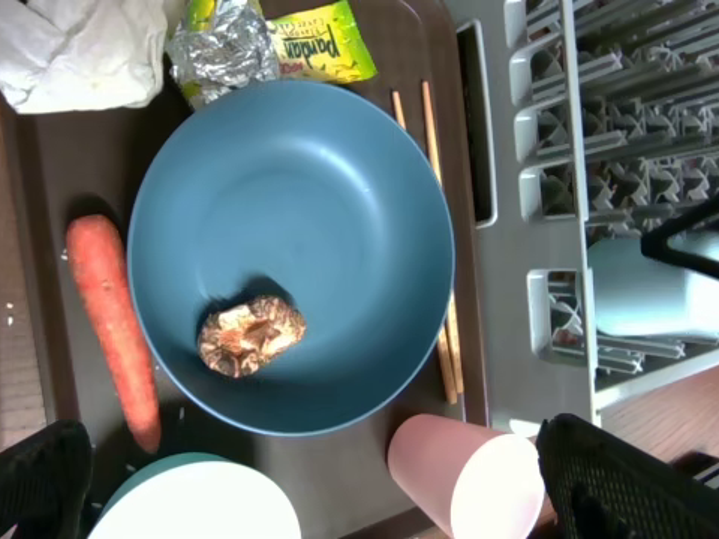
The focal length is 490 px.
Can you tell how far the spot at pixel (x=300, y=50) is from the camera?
31.0 cm
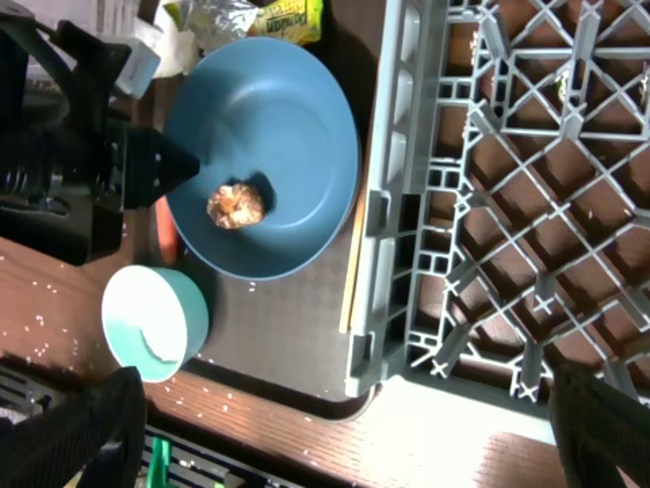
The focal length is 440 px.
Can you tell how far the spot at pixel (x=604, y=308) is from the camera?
29.0 cm
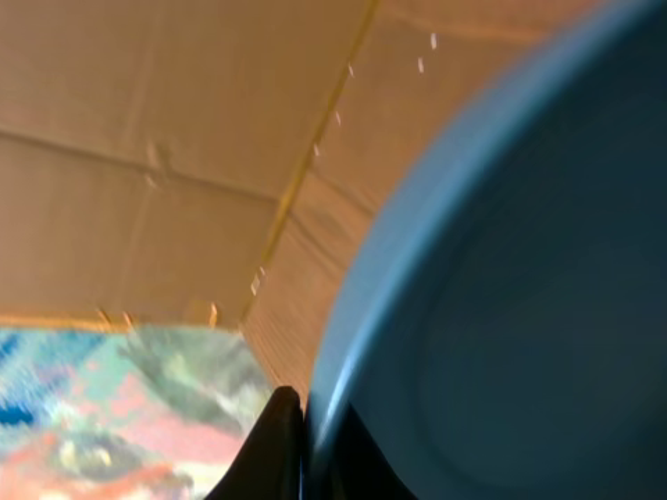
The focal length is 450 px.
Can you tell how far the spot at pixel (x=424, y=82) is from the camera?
44.3 cm
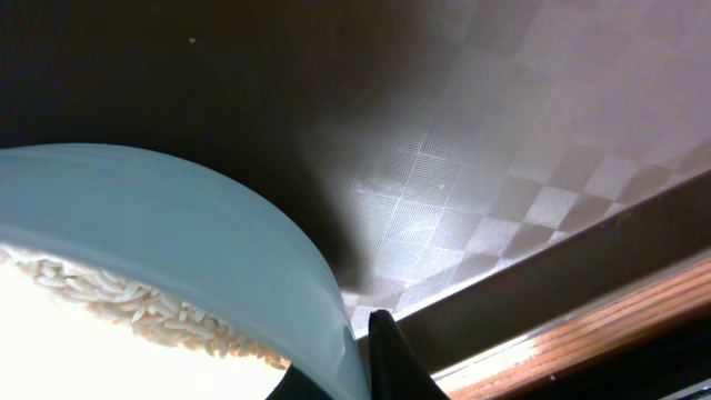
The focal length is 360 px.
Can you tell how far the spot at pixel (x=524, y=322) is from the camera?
10.1 cm
